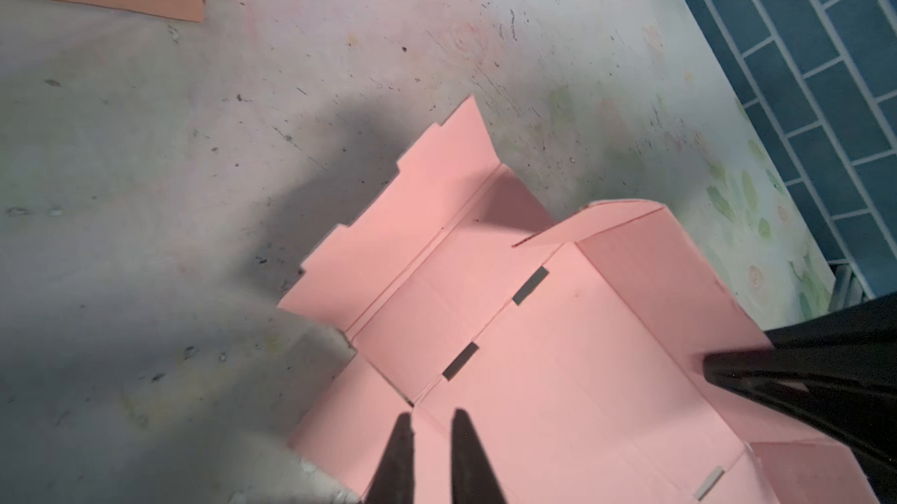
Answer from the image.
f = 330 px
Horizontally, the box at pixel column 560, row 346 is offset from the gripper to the right.
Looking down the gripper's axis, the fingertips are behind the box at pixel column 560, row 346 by 7.0 cm.
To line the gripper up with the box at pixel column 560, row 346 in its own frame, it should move 7.0 cm to the right and 4.1 cm down.
